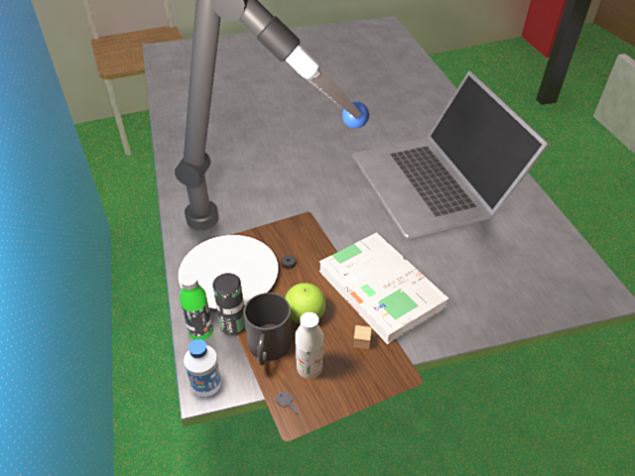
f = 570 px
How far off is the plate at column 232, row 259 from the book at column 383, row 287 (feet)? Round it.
1 ft
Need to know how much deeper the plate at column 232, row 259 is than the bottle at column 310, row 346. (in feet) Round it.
1 ft
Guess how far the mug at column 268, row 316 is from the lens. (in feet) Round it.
4 ft
